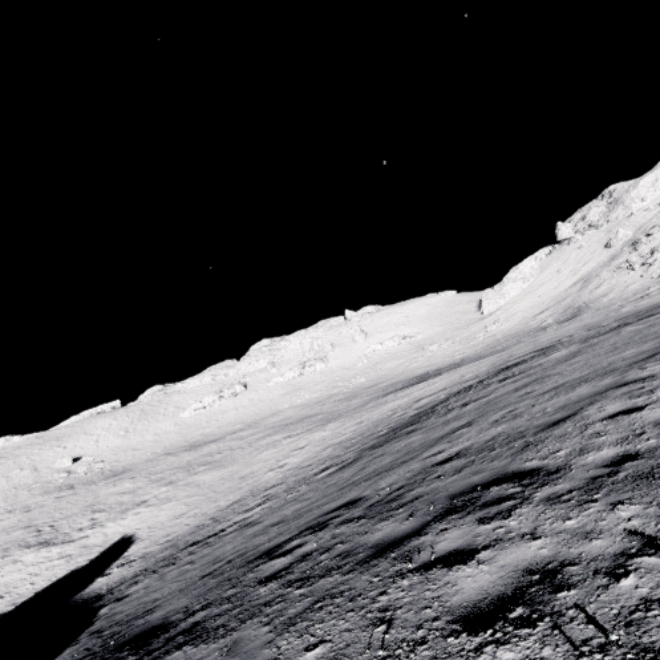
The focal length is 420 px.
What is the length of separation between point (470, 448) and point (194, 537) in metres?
17.2

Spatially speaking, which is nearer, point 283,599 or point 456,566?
point 456,566

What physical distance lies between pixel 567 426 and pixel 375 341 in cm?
7236

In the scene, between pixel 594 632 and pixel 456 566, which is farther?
pixel 456 566

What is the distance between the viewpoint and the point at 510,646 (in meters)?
2.43

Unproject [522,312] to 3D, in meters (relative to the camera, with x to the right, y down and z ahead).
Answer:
(27.35, -2.13, 60.62)

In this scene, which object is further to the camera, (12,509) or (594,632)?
(12,509)

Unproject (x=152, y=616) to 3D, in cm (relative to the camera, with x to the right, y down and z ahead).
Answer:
(-335, 543, 759)

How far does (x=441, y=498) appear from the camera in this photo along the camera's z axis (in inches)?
230

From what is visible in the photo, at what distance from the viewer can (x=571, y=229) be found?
71.3 meters

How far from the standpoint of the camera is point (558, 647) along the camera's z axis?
89.4 inches

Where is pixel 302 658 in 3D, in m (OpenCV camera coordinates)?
(-0.22, 2.64, 3.20)

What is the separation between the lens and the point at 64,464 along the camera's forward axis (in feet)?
193

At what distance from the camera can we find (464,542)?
13.3ft

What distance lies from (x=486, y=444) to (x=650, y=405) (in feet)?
9.44

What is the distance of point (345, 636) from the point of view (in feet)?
10.7

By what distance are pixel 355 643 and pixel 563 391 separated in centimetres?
856

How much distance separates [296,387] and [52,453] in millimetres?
38822

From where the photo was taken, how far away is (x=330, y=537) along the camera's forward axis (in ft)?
21.0

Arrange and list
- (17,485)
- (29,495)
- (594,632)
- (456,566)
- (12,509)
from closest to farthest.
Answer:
(594,632) → (456,566) → (12,509) → (29,495) → (17,485)

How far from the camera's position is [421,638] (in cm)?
285

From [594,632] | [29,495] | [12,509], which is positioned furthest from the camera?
[29,495]

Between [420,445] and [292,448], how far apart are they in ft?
73.2
